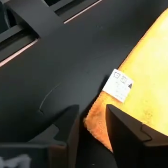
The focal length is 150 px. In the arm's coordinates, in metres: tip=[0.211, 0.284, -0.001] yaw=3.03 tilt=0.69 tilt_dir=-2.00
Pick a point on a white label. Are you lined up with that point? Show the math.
White label: pixel (119, 86)
Spot straight below the gripper: (89, 111)
Error right in the picture ≈ 0.025 m
Error up in the picture ≈ 0.020 m
Picture right, in the arm's axes = (cos(yaw), sin(yaw)) = (cos(3.03), sin(3.03)) = (-0.994, 0.111)
Picture up, in the arm's axes = (-sin(yaw), cos(yaw)) = (-0.111, -0.994)
Move = error right · picture right + error up · picture up = 0.025 · (-0.994, 0.111) + 0.020 · (-0.111, -0.994) = (-0.027, -0.017) m
Target = tip + move = (0.211, 0.284) + (-0.027, -0.017) = (0.184, 0.267) m
Length of the move = √((-0.027)² + (-0.017)²) = 0.032 m
Lined up (within 0.02 m)? 0.032 ≥ 0.02, so no
